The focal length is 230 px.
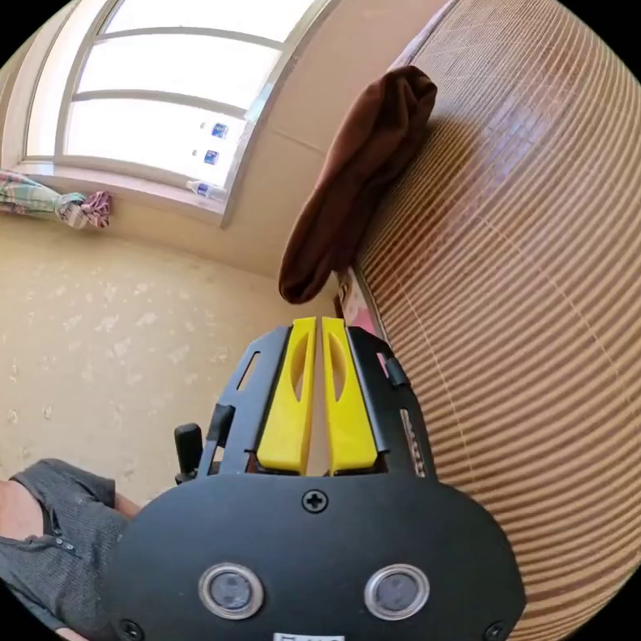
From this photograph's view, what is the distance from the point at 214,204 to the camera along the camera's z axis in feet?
3.159

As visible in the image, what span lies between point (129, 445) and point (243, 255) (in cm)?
101.6

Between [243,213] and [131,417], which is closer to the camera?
[131,417]

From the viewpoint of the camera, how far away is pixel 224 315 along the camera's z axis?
100.8 cm

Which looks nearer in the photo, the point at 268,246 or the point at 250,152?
the point at 250,152

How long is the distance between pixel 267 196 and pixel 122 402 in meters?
1.003

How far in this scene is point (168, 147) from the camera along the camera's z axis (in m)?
0.764

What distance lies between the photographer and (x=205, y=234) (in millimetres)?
1046

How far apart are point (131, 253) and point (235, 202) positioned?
652 millimetres

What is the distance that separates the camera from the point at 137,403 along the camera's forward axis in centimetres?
57.1

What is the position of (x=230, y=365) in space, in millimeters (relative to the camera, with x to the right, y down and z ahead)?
(-359, 180, 857)

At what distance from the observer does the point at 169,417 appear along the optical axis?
606mm

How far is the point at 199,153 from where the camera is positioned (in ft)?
2.666

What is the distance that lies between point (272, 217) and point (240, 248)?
0.249 m

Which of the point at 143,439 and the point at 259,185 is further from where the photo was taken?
the point at 259,185

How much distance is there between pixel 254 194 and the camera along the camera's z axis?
92.9 cm

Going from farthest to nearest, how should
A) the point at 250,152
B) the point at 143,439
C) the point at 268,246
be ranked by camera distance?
the point at 268,246, the point at 250,152, the point at 143,439

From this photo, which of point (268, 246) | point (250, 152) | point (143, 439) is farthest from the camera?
point (268, 246)

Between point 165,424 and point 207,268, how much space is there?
83.3cm

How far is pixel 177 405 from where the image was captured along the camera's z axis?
64.7 centimetres

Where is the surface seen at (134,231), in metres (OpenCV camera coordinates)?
(-1.006, -0.492, 0.936)

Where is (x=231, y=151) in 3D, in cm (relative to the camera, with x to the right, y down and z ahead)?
(-39.2, -75.5, 81.5)

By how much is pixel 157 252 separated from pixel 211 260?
31.1 cm
